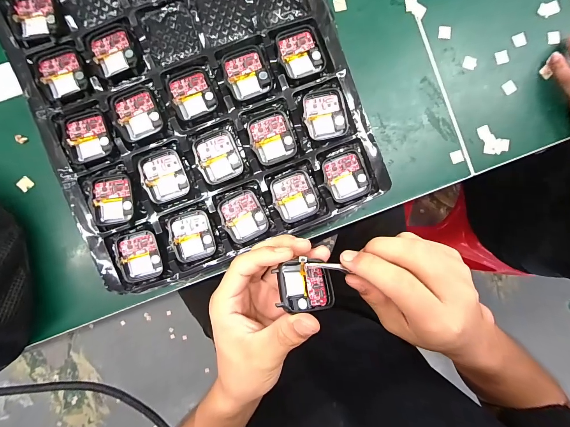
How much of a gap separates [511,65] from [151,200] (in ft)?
1.568

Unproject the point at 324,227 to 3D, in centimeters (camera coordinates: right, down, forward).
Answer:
(5.2, 1.9, 35.9)

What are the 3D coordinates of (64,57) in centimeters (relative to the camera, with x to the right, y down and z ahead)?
(-19.1, -13.5, 23.7)

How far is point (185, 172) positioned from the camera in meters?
0.242

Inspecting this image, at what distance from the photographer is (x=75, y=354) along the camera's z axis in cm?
101.1

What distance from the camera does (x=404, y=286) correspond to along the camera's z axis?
177 mm

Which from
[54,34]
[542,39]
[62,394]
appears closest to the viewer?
[54,34]

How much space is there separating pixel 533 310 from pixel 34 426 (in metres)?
2.216

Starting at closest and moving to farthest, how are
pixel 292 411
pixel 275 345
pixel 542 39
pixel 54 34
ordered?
pixel 275 345
pixel 54 34
pixel 292 411
pixel 542 39

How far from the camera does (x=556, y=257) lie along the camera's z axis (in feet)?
1.642

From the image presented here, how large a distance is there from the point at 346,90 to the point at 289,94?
0.167 feet

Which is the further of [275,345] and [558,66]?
[558,66]

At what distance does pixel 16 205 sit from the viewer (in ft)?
1.081

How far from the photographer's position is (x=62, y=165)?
234 mm

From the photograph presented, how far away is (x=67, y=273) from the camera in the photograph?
359mm

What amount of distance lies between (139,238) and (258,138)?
0.454ft

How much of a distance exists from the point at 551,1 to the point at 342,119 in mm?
392

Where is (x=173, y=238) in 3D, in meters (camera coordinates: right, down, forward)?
(-0.099, 0.023, 0.243)

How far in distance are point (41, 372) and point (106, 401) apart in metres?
0.257

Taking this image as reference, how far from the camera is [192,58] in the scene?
24.3 cm

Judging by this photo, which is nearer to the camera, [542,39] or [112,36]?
[112,36]

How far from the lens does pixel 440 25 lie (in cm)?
36.9

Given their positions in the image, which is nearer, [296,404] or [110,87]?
[110,87]
